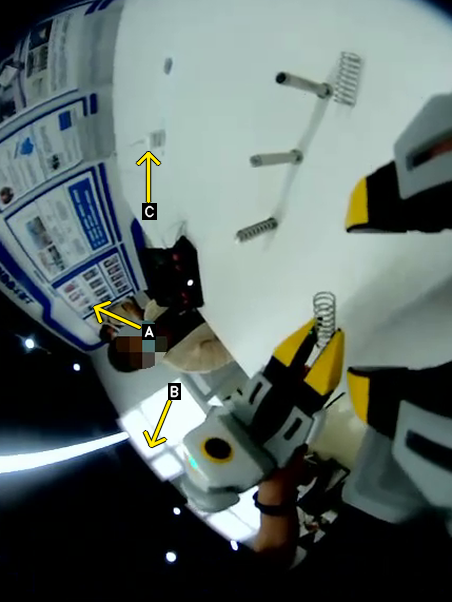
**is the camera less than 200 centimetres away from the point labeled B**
No

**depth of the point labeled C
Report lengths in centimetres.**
48

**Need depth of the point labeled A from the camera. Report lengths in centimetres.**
323

